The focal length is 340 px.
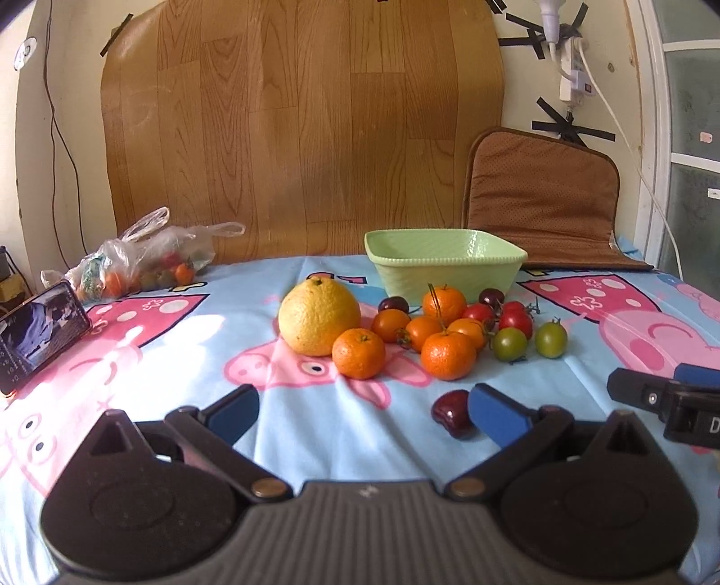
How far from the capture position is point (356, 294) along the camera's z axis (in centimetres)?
37.9

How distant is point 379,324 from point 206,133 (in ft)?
1.603

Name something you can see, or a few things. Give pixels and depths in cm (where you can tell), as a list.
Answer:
- phone (41, 335)
- cartoon tablecloth (180, 396): 21.6 cm
- big yellow citrus (318, 317): 24.6 cm
- brown cushion (542, 203): 56.3 cm
- wood-pattern sheet (302, 135): 50.1 cm
- empty green bowl (443, 263): 31.2 cm

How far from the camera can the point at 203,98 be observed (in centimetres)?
45.4

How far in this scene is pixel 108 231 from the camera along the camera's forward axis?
540 mm

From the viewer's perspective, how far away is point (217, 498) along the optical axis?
0.052 metres

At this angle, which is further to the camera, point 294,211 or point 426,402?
point 294,211

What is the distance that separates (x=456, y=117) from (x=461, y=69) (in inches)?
3.59

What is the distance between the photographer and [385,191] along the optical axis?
1.850 feet

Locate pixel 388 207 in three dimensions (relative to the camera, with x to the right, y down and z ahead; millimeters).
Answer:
(35, -182, 579)

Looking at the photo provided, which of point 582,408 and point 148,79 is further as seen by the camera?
point 148,79

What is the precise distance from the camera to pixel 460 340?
0.226 metres

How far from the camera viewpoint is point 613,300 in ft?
1.130

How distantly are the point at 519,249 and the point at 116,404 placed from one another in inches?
16.61

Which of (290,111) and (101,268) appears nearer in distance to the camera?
(101,268)

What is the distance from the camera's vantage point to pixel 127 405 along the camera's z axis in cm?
20.2

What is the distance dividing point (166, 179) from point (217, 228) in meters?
0.172

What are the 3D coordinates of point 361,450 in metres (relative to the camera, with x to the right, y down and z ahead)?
(-0.004, 0.080, 0.178)
